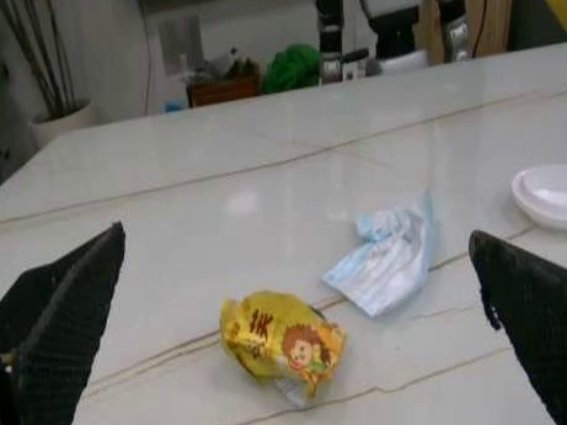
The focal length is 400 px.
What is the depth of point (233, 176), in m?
0.64
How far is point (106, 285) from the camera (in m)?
0.11
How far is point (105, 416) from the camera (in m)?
0.34
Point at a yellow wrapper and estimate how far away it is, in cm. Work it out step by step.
Location: (274, 334)
Edges: (222, 312), (336, 365)
Apparent size = √((336 − 222)² + (365 − 312)²) = 126 px
True size ≈ 9.8 cm
Depth = focal length × true size / apparent size = 400 × 9.8 / 126 = 31.1 cm
